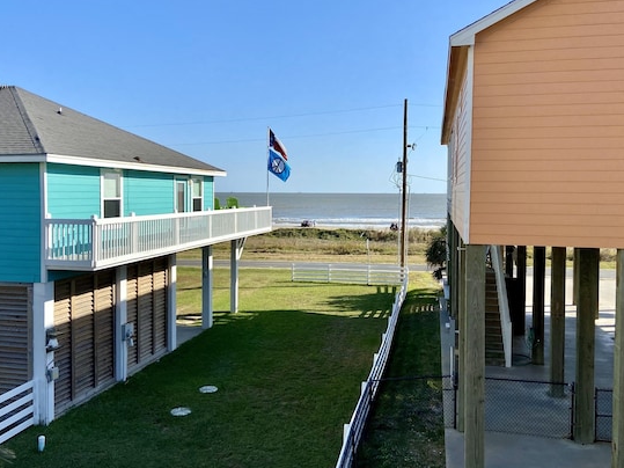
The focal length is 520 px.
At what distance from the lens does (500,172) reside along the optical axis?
20.9 ft

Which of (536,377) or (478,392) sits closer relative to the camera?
(478,392)

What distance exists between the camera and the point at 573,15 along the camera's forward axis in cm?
602

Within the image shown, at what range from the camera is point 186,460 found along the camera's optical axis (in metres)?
7.93

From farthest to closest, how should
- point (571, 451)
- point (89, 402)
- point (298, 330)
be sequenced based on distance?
point (298, 330) → point (89, 402) → point (571, 451)

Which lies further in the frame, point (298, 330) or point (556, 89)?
point (298, 330)

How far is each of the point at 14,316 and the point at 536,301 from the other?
1119 cm

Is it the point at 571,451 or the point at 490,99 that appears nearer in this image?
the point at 490,99

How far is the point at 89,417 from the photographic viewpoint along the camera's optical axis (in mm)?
9745

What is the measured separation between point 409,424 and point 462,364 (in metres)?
1.41

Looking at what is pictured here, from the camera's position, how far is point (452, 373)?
10243 mm

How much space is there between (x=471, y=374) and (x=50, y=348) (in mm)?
7270

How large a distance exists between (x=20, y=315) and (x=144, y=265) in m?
3.63

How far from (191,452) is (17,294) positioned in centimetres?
452

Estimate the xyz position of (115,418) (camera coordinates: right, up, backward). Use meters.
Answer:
(-3.59, -3.37, -9.69)

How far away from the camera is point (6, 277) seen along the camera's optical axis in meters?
9.72

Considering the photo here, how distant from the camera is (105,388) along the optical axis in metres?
11.4

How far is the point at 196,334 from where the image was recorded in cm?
1592

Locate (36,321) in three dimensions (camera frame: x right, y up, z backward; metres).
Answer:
(-4.96, -1.57, -9.52)

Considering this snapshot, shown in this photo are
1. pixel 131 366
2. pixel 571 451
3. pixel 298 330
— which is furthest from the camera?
pixel 298 330

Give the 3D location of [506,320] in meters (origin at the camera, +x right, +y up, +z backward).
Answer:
(4.50, -1.99, -12.02)

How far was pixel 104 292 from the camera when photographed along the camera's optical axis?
11564mm

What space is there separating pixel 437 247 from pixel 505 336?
1247 centimetres
